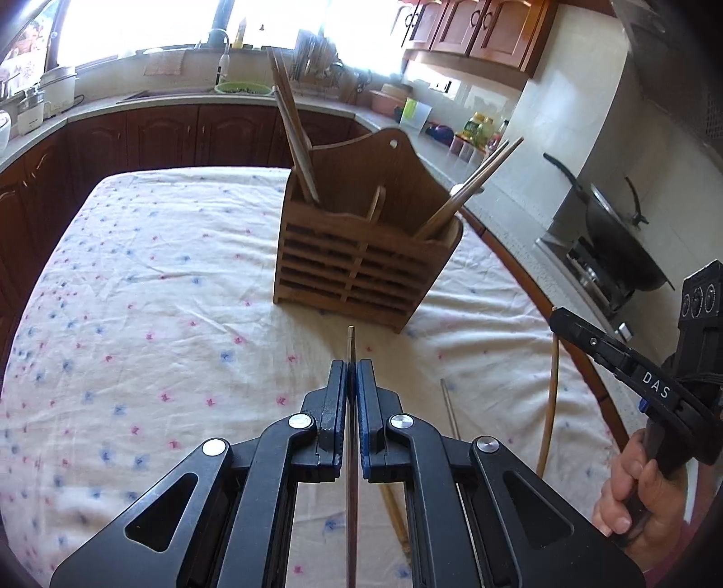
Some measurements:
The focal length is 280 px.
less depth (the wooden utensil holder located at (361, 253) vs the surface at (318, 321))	The wooden utensil holder located at (361, 253).
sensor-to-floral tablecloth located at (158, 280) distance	10 inches.
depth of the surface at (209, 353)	8 inches.
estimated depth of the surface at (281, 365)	9 inches.
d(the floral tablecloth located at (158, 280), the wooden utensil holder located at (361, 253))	8 inches.
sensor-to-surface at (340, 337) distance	11 inches.
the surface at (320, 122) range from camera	42 inches.
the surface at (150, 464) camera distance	5 inches.
